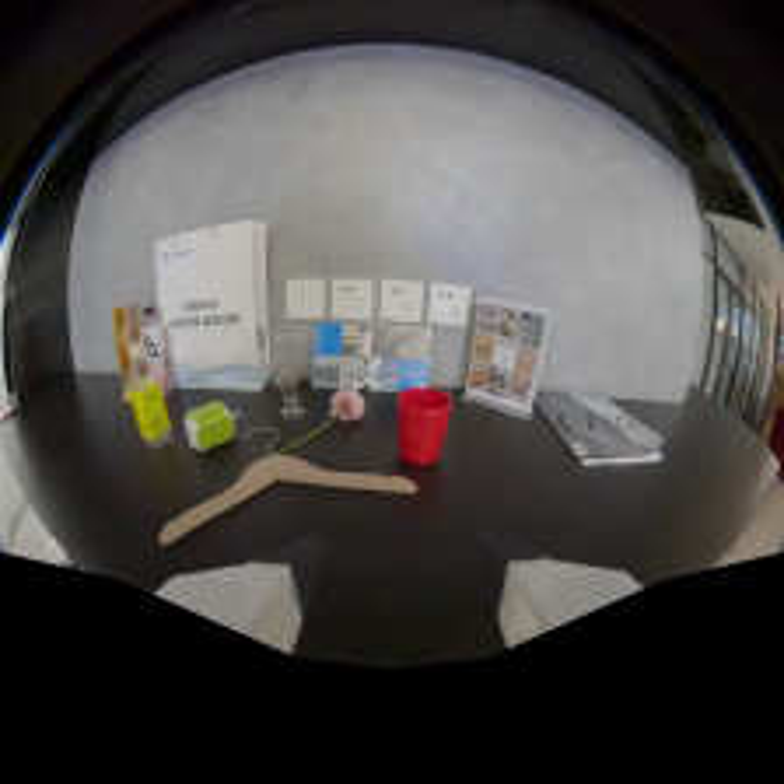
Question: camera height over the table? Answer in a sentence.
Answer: The lens's height over the table is 25.3 centimetres.

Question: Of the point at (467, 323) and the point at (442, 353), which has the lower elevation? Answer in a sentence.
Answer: Of the point at (467, 323) and the point at (442, 353), the point at (442, 353) is lower.

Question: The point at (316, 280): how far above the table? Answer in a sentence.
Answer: Relative to the table, the height of the point at (316, 280) is 22.5 centimetres.

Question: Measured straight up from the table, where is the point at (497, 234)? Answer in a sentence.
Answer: The point at (497, 234) is 35.1 centimetres above the table.

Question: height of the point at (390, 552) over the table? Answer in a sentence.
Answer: Relative to the table, the height of the point at (390, 552) is 0.0 centimetres.

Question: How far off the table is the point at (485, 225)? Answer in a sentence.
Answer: Relative to the table, the height of the point at (485, 225) is 36.7 centimetres.

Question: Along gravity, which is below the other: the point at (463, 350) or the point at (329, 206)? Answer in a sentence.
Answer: Of the point at (463, 350) and the point at (329, 206), the point at (463, 350) is lower.

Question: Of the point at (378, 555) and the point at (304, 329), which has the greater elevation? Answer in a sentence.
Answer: Of the point at (378, 555) and the point at (304, 329), the point at (304, 329) is higher.

